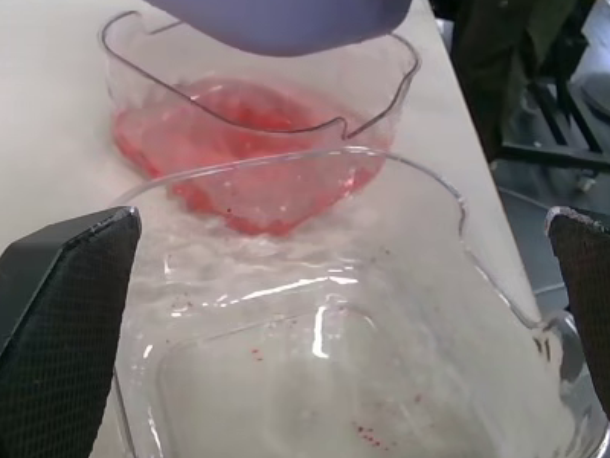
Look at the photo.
estimated 3D distance, pixel (406,385) to pixel (32,315) - 224 mm
camera-to-pixel (444,67) distance - 501 mm
pixel (75,254) to pixel (482,408) straight line - 231 mm
